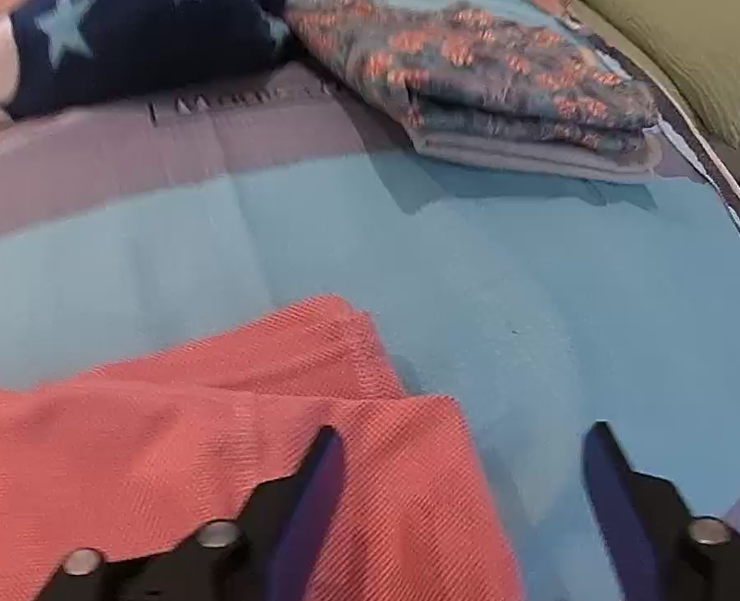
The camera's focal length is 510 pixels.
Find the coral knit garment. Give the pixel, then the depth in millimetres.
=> (211, 471), 144 millimetres
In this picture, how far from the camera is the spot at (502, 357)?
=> 209 millimetres
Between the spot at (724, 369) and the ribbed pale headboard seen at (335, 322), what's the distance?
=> I can't tell, because I don't see any ribbed pale headboard.
